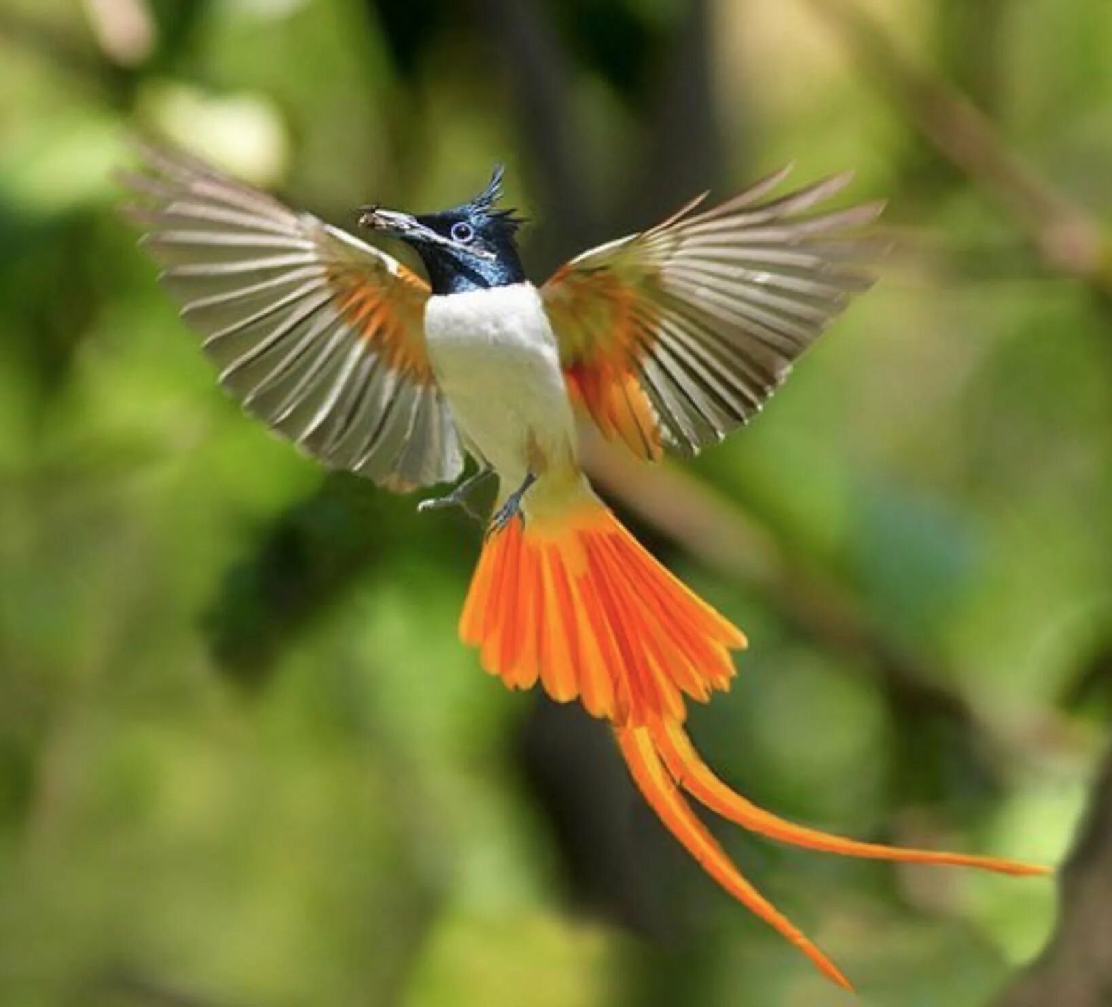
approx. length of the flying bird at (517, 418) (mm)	370
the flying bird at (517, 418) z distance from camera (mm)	1002
